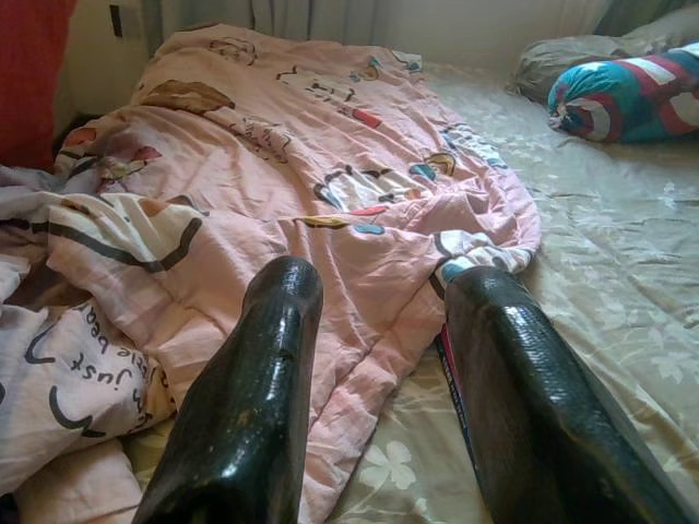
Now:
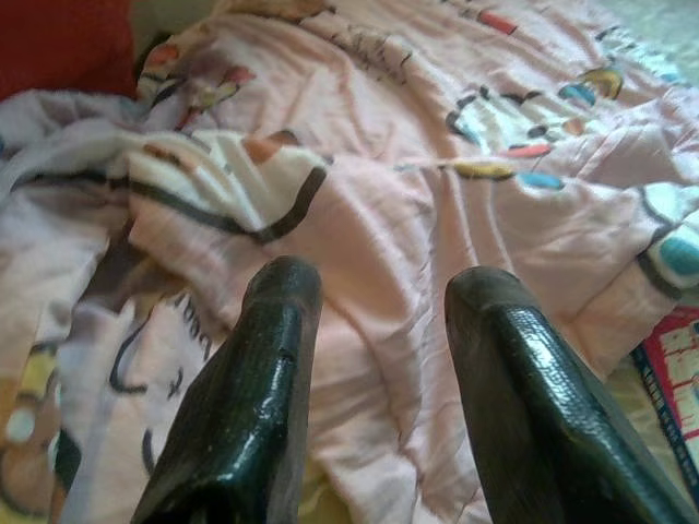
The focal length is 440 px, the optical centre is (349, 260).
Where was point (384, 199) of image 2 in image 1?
[247, 240]
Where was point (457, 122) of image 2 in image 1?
[322, 191]
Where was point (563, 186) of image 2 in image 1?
[383, 231]
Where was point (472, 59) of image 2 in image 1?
[343, 145]
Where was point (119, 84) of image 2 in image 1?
[39, 160]
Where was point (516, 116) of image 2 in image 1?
[372, 186]
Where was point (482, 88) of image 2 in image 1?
[347, 166]
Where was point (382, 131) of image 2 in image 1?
[263, 198]
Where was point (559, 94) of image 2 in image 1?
[409, 171]
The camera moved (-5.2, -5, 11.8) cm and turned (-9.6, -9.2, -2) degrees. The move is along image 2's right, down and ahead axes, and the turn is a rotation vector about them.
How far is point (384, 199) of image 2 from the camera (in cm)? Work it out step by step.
Match in image 1: (247, 240)
Lens distortion: small
Without the rotation = (247, 240) rotated by (9.6, 9.2, 2) degrees = (320, 164)
Disparity in x = 320 − 384 = -64 px
Pixels from centre = 320 − 349 = -29 px
Depth = (focal length × move right − pixels from centre × move ahead) / disparity = (440 × (-5.2) − (-29) × 11.8) / (-64) = (-2288 − (-342.2)) / (-64) = -1945.8 / (-64) = 30.4 cm
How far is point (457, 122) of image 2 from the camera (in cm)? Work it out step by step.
Match in image 1: (322, 191)
Lens distortion: small
Without the rotation = (322, 191) rotated by (9.6, 9.2, 2) degrees = (397, 112)
Disparity in x = 397 − 457 = -60 px
Pixels from centre = 397 − 349 = 48 px
Depth = (focal length × move right − pixels from centre × move ahead) / disparity = (440 × (-5.2) − 48 × 11.8) / (-60) = (-2288 − 566.4) / (-60) = -2854.4 / (-60) = 47.6 cm
